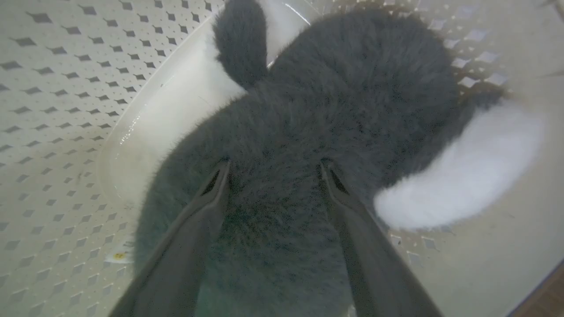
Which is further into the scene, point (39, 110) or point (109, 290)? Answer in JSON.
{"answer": "point (109, 290)"}

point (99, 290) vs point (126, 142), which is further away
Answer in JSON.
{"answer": "point (126, 142)"}

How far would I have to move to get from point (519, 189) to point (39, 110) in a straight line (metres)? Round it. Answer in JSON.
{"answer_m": 0.27}

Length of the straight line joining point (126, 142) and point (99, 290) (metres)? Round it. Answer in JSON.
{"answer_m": 0.13}

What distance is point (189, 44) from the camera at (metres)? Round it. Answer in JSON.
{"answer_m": 0.19}

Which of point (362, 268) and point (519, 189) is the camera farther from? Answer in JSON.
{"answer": "point (519, 189)"}

